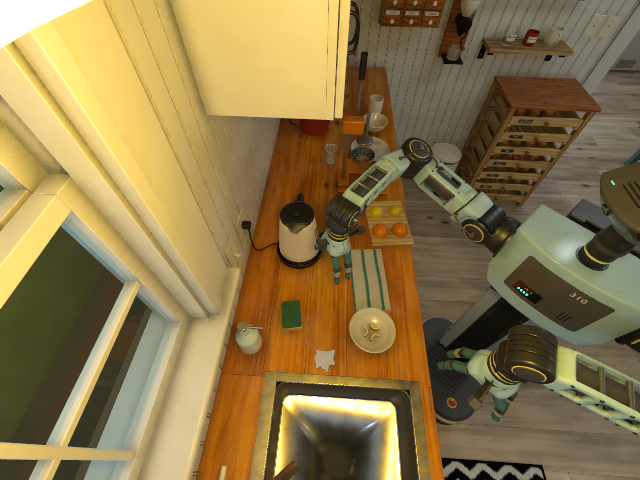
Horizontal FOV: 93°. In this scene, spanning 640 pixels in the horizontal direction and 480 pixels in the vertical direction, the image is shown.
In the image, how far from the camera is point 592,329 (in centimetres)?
74.6

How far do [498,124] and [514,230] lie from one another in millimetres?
1710

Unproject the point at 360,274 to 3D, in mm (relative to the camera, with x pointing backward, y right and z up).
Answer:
(-1154, 153, -130)

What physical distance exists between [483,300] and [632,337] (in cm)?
55.1

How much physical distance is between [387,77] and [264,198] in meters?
1.325

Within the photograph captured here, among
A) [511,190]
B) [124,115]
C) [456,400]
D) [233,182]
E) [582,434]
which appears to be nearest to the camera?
[124,115]

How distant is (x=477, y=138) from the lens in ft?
7.948

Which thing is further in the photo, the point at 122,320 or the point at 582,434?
the point at 582,434

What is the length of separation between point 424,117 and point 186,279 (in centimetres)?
233.3

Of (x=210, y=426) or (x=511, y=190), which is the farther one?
(x=511, y=190)

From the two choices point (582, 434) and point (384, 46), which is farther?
point (384, 46)

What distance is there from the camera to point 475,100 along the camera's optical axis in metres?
2.289

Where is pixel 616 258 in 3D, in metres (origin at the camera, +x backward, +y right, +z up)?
(-0.661, 0.641, -0.040)

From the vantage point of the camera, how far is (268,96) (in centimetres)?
68.9

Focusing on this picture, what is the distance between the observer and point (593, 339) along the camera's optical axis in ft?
2.520

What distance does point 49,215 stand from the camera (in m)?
0.397

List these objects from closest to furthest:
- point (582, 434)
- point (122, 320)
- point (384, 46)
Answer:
1. point (122, 320)
2. point (582, 434)
3. point (384, 46)

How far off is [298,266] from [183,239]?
1.888 ft

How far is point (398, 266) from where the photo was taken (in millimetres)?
1178

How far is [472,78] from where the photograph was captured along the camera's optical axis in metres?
2.163

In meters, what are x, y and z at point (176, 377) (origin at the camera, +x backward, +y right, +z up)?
(-0.738, -0.347, -0.332)

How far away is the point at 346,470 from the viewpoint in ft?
3.470

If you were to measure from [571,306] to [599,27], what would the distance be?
2.162 m
